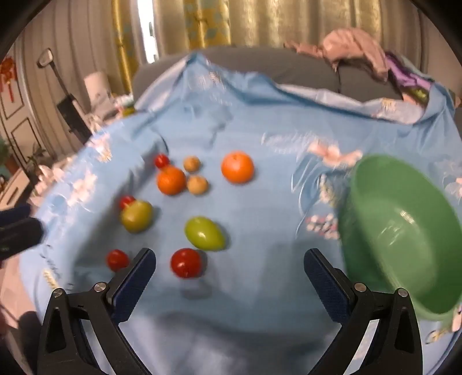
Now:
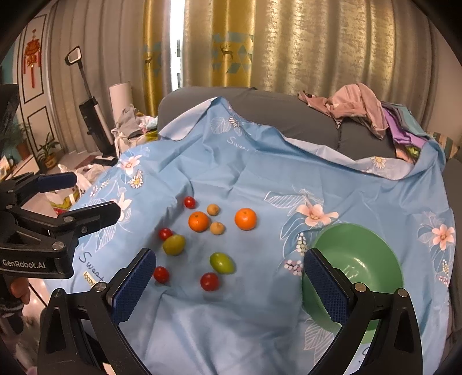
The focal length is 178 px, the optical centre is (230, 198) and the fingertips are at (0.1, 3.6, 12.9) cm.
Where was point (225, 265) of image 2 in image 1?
[209, 235]
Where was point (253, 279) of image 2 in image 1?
[260, 255]
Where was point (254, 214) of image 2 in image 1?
[248, 160]
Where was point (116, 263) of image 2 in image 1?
[72, 253]
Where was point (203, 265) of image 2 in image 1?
[177, 240]
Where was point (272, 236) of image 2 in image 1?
[281, 189]
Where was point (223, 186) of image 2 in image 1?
[204, 135]
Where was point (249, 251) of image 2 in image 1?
[248, 212]
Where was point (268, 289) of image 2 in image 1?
[288, 268]
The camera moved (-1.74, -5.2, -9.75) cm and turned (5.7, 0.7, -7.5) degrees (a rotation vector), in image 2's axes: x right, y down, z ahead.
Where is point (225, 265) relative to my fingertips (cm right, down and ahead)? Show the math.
In image 1: (209, 235)
Lens distortion: small
Without the rotation = (209, 235) rotated by (-5.7, -0.7, 7.5) degrees = (200, 251)
Parallax in x = 200 - 225 = -25 px
Pixels from centre = 200 - 230 = -30 px
Depth = (focal length × move right - pixels from centre × move ahead) / parallax = (178 × (-1.74) - (-30) × (-9.75)) / (-25) = (-309.72 - 292.5) / (-25) = -602.22 / (-25) = 24.1 cm
Right of the camera ≈ -0.7 cm
Down from the camera ≈ 9.5 cm
From the fingertips = (right, down, depth) - fingertips = (-0.7, 9.5, 24.1) - (0.1, 3.6, 12.9) = (-0.8, 5.9, 11.2) cm
Between the fingers? no
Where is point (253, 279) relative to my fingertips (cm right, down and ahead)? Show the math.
In image 1: (260, 255)
Lens distortion: small
Without the rotation = (260, 255) rotated by (-5.7, -0.7, 7.5) degrees = (250, 279)
Parallax in x = 250 - 253 = -3 px, too small to triangulate
Depth by eye ≈ 24.9 cm
Right of the camera ≈ 3.5 cm
Down from the camera ≈ 12.3 cm
From the fingertips = (right, down, depth) - fingertips = (3.5, 12.3, 24.9) - (0.1, 3.6, 12.9) = (3.4, 8.7, 12.0) cm
Between the fingers? no
